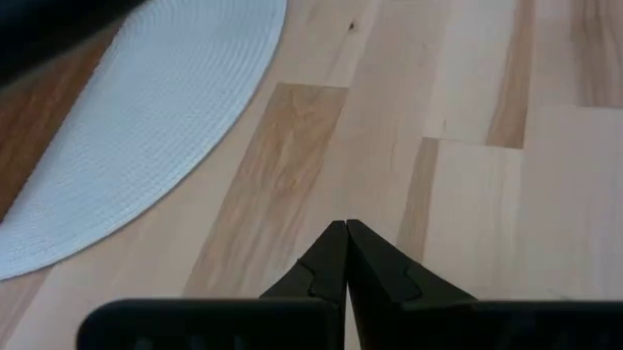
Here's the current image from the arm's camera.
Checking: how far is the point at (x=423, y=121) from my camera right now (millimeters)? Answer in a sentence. In this image, the depth of the point at (x=423, y=121) is roughly 170 millimeters.
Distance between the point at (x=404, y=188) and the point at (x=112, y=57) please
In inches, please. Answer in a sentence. Between the point at (x=404, y=188) and the point at (x=112, y=57), the distance is 10.2 inches.
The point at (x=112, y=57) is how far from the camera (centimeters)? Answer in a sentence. From where the picture was taken, the point at (x=112, y=57) is about 27.2 centimeters away.
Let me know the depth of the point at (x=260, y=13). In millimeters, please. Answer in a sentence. The distance between the lens and the point at (x=260, y=13) is 246 millimeters.
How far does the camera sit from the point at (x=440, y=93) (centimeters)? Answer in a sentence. The point at (x=440, y=93) lies at roughly 17.5 centimeters from the camera.
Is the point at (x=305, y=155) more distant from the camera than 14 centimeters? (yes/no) Yes.
